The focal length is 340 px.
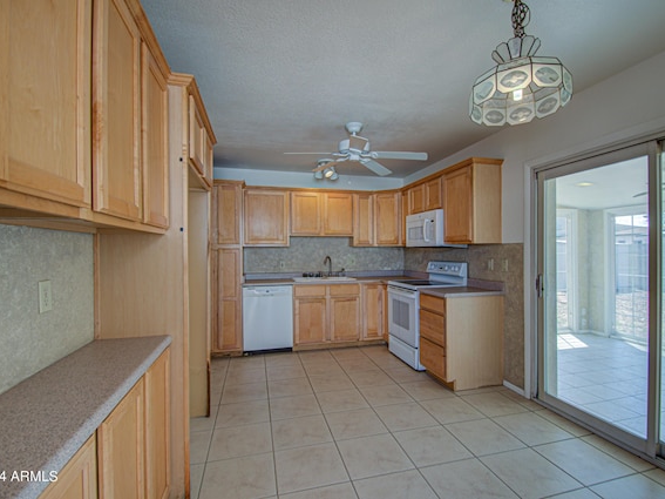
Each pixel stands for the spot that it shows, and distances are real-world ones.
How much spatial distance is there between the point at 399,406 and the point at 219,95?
2.93 metres

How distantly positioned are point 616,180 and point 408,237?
2.49 m

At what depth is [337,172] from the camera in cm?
511

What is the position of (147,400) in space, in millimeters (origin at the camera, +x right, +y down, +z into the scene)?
(-771, 634, 1464)

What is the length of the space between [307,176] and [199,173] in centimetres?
299

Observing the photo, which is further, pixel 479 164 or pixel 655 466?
pixel 479 164

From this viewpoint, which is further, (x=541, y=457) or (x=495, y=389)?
(x=495, y=389)

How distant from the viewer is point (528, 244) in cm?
298

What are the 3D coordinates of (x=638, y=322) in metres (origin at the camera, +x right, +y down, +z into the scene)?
(2.11, 0.50, 2.23)

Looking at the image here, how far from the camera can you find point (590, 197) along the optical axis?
2581mm

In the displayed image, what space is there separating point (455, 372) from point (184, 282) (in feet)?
8.44

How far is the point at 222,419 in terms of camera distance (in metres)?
2.76

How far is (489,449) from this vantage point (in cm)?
223

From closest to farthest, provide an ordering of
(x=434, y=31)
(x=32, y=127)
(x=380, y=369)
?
(x=32, y=127), (x=434, y=31), (x=380, y=369)

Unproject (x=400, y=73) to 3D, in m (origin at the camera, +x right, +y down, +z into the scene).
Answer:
(0.47, -1.19, 2.27)

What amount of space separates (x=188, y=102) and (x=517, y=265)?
9.76 feet

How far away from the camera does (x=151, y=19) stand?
1.81 m

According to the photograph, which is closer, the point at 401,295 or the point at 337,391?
the point at 337,391

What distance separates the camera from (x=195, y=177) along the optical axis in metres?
2.39

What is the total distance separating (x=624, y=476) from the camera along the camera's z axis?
6.32ft

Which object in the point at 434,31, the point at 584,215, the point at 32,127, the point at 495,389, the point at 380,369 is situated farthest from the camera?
the point at 380,369

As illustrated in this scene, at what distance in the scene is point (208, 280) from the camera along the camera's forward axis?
286 centimetres

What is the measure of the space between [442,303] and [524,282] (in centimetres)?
76
